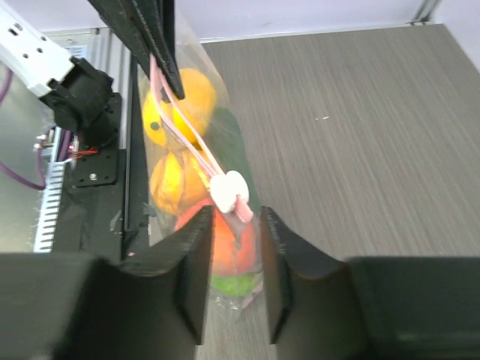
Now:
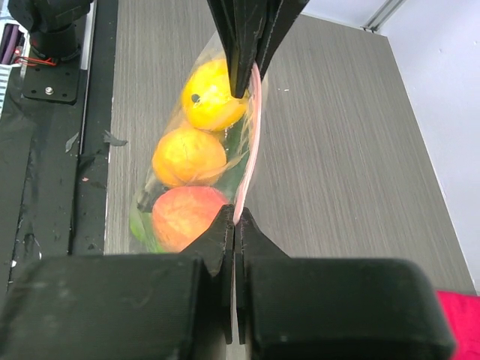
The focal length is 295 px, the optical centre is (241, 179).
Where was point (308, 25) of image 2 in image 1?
[340, 41]
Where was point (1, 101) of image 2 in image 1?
[59, 195]
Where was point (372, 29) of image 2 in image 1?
[422, 21]
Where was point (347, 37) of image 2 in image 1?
[390, 39]
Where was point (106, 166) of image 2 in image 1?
[147, 237]
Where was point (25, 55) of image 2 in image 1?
[75, 150]
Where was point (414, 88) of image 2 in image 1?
out of view
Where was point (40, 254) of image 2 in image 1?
hidden
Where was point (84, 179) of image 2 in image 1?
[130, 254]
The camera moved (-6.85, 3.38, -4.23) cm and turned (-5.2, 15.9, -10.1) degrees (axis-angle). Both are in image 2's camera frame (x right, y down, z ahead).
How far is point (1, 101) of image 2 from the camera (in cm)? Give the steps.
In image 1: (59, 195)
Lens distortion: small
With the camera's turn undone = (59, 195) rotated by (5.2, -15.9, 10.1) degrees = (-80, 120)
Parallax in x = -80 - 1 = -81 px
Pixels from centre = -80 - 241 = -321 px
Depth = (focal length * move right - pixels from centre * move ahead) / parallax = (295 * (-6.85) - (-321) * (-4.23)) / (-81) = (-2020.75 - 1357.83) / (-81) = -3378.58 / (-81) = 41.7 cm
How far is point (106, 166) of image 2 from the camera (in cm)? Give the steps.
In image 1: (147, 237)
Lens distortion: small
With the camera's turn undone = (147, 237) rotated by (5.2, -15.9, 10.1) degrees = (39, 189)
Parallax in x = 39 - 106 = -67 px
Pixels from centre = 39 - 241 = -202 px
Depth = (focal length * move right - pixels from centre * move ahead) / parallax = (295 * (-6.85) - (-202) * (-4.23)) / (-67) = (-2020.75 - 854.46) / (-67) = -2875.21 / (-67) = 42.9 cm
